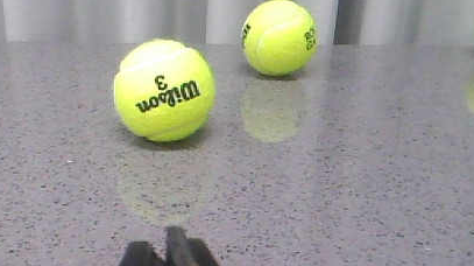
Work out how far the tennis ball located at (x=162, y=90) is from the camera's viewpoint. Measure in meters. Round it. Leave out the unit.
0.34
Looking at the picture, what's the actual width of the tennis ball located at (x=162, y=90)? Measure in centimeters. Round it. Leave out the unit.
6
